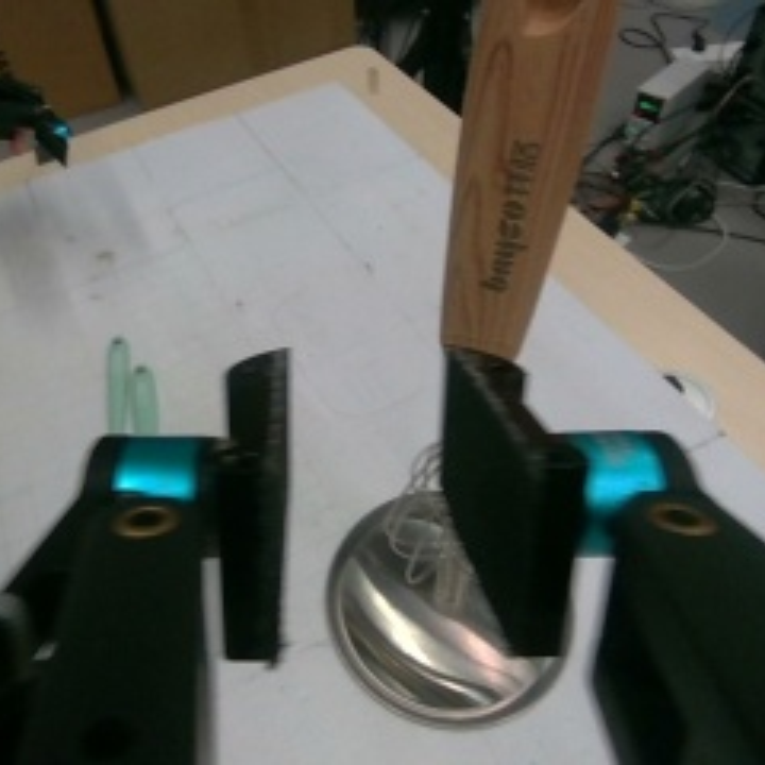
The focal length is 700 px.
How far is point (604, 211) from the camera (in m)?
1.58
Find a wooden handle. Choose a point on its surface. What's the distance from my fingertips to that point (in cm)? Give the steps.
Where the fingertips would meet: at (351, 421), depth ≈ 11.2 cm
Wooden handle: at (537, 62), depth ≈ 11.0 cm
Forward = object depth - fingertip depth = 11.0 - 11.2 = -0.2 cm
Right of the fingertips ≈ 3.0 cm
Down from the fingertips ≈ -5.7 cm
Total distance = √(forward² + right² + down²) = √((-0.2)² + 3.0² + (-5.7)²) = 6.4 cm
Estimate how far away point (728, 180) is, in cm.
162.5
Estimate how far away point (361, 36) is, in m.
2.23
